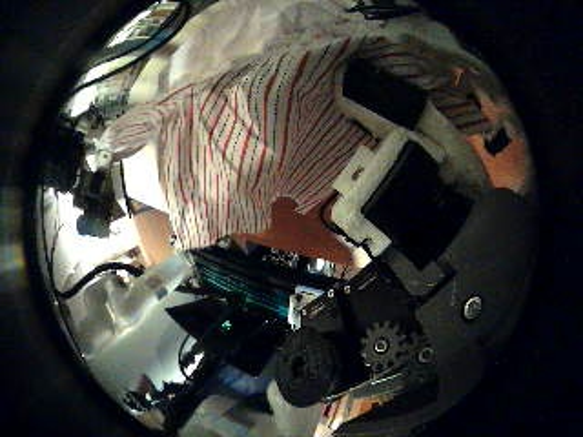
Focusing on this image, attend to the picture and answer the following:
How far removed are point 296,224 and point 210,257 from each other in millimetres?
304

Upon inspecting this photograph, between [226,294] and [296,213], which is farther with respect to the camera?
[226,294]

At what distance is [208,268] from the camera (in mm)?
359

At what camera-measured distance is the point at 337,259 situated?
14.2cm

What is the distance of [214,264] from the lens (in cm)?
33.9

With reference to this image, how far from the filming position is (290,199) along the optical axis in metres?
0.140

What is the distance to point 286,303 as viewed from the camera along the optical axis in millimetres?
282

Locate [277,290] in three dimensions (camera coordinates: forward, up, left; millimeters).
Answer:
(276, -164, 19)

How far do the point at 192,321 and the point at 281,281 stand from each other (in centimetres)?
34.6

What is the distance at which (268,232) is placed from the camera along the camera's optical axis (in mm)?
164

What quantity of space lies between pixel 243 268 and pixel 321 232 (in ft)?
0.759

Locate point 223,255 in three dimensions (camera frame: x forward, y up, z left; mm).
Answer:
(328, -105, 164)

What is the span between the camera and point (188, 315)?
1.046ft

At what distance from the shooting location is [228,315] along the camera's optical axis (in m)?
0.308

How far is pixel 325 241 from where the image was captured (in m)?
0.141

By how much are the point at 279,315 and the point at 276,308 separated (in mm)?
34

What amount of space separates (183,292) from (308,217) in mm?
549

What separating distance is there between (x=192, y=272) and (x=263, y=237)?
1.298 ft

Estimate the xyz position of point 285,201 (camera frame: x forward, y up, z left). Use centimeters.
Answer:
(14.3, 1.4, 0.2)
